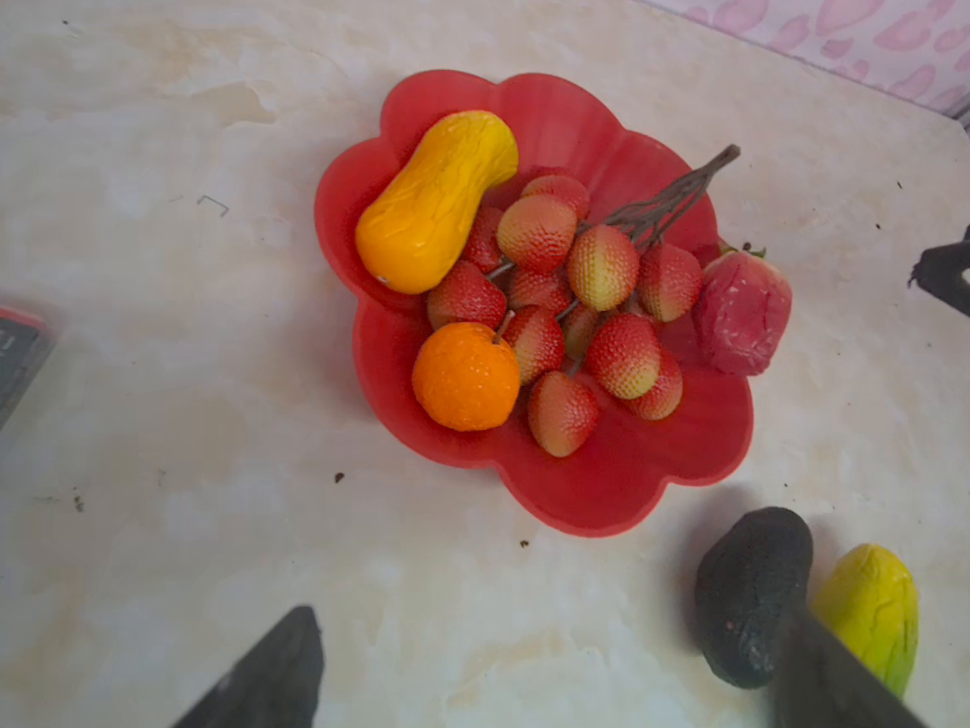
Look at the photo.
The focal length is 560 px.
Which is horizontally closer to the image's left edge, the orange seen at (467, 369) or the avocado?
The orange.
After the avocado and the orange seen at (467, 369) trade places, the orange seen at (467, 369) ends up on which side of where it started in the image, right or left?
Right.
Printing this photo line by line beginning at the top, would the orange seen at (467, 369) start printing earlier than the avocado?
Yes.
